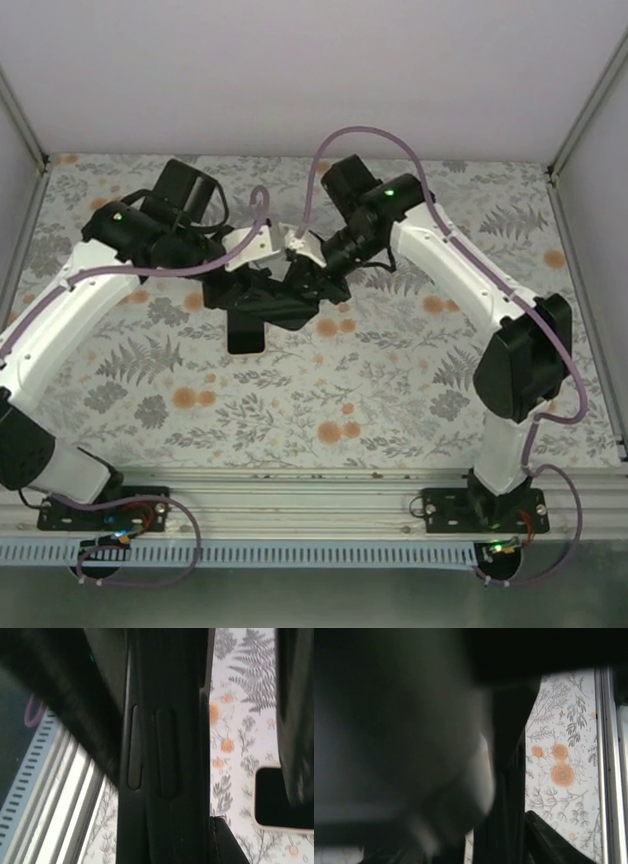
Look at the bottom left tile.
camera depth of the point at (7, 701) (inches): 20
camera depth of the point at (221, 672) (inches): 15
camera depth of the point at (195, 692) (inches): 2
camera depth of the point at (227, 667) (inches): 15
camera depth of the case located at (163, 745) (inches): 2
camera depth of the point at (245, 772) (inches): 12
